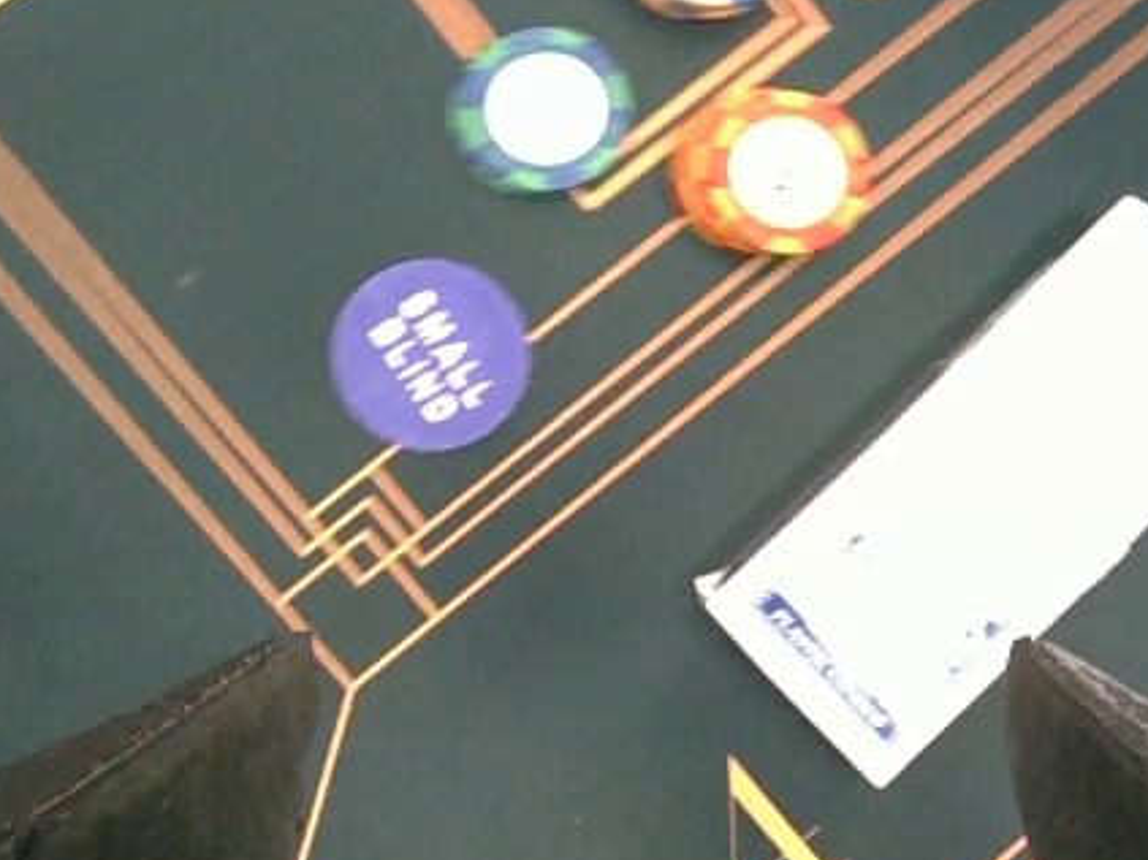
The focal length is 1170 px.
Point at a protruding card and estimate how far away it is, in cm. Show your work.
Location: (1108, 386)
Edge pixels: (915, 395), (1089, 585)
Apparent size = sqrt((1089 - 915)**2 + (585 - 395)**2) = 258 px
True size ~ 6.8 cm
Distance from the camera = focal length * true size / apparent size = 1170 * 6.8 / 258 = 30.8 cm
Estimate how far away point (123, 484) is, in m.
0.282
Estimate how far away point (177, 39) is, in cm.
27.9
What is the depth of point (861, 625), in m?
0.292
